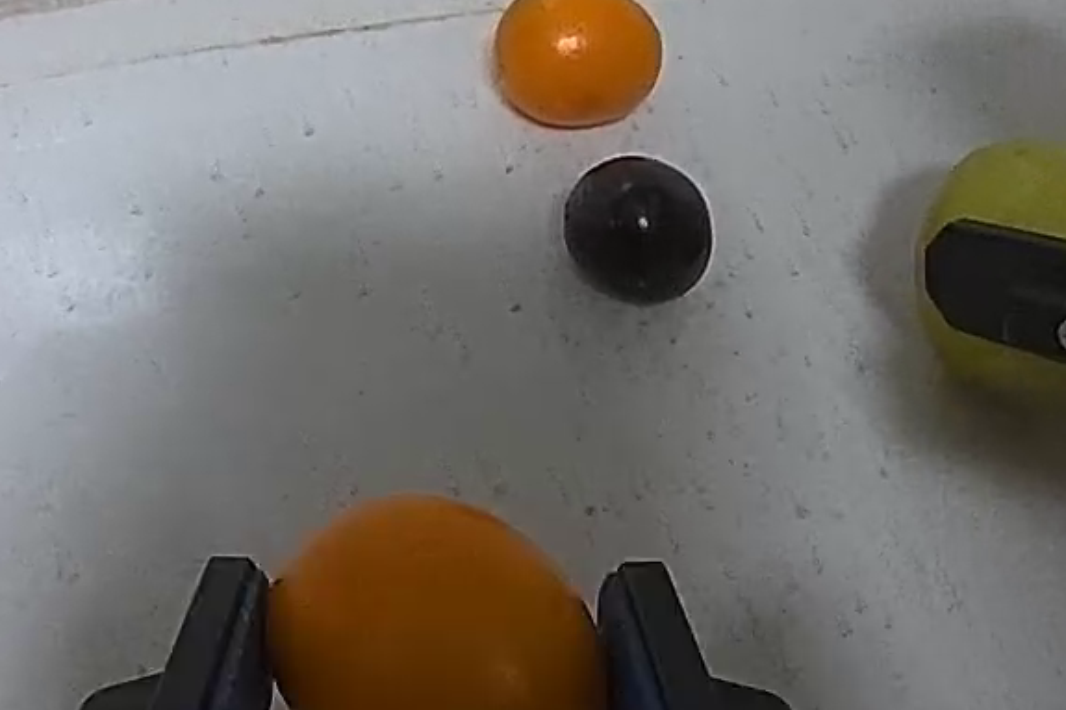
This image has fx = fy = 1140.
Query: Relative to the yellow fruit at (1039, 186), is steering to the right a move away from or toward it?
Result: Toward.
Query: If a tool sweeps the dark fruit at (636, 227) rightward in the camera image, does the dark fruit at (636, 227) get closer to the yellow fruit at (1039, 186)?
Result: Yes.
